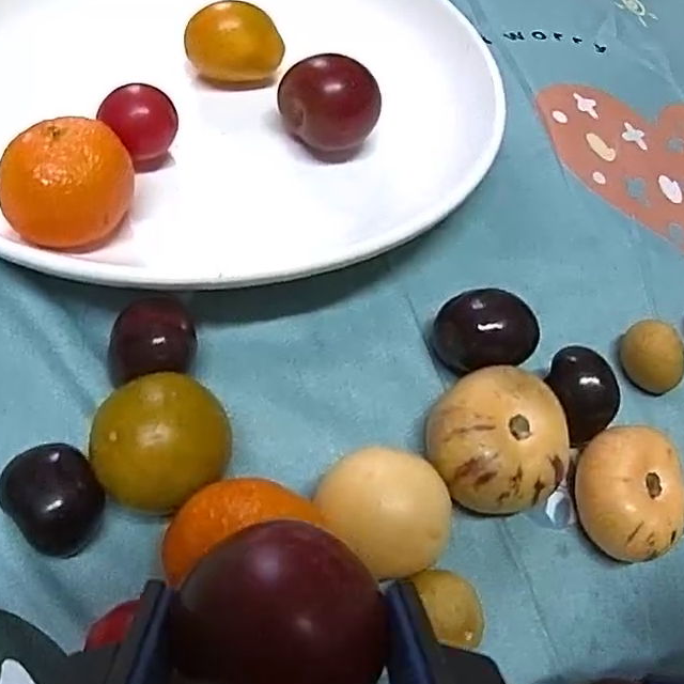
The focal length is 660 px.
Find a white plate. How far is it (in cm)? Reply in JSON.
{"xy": [90, 14], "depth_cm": 27.2}
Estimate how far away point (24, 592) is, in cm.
17.3
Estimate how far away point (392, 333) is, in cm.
22.2
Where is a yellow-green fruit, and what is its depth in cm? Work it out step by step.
Pixel: (160, 433)
Edge pixels: (100, 482), (216, 400)
Span in the image = √((216 - 100)² + (482 - 400)²) = 142 px
Actual span ≈ 3.7 cm
Depth = focal length × actual span / span in the image = 660 × 3.7 / 142 = 17.2 cm
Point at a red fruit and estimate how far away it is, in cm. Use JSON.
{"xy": [279, 621], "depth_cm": 10.4}
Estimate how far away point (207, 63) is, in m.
0.241
